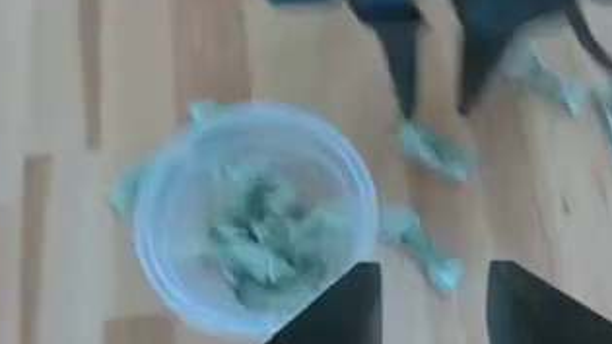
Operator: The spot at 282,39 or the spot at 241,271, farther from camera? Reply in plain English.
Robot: The spot at 282,39 lies farther out.
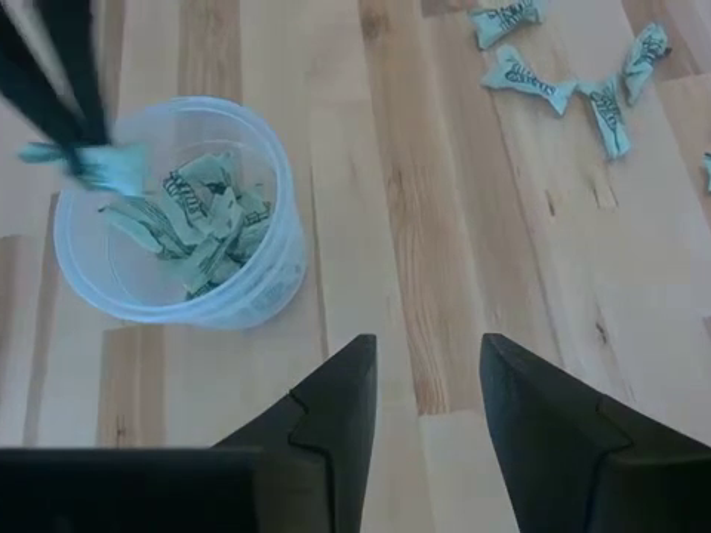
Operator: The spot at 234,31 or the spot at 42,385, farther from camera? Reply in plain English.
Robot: The spot at 234,31 lies farther out.
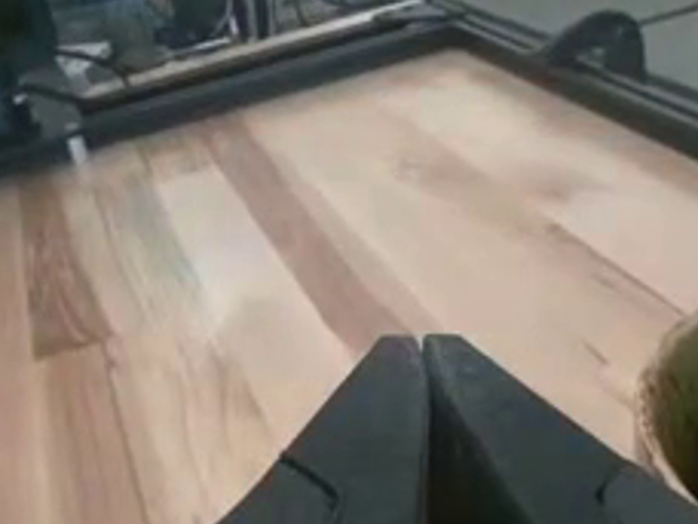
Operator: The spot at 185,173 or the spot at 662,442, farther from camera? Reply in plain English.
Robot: The spot at 185,173 lies farther out.
